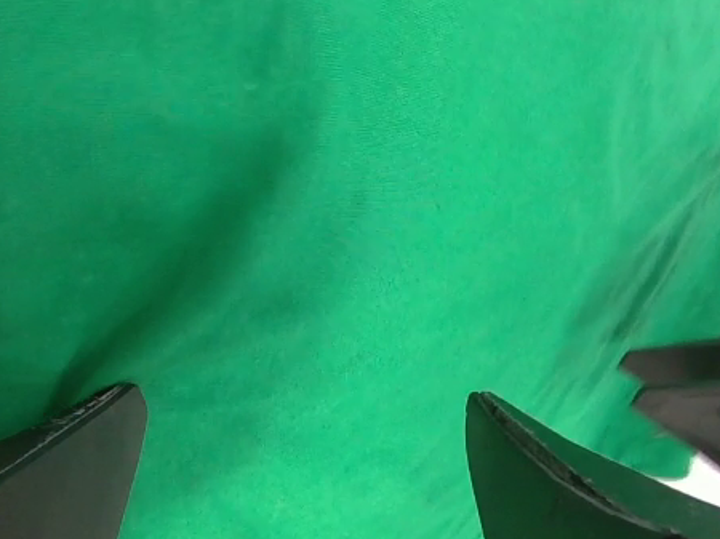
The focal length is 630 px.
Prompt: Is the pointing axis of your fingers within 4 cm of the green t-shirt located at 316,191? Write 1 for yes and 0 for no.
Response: 1

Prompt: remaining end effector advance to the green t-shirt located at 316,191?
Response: 4.9 cm or so.

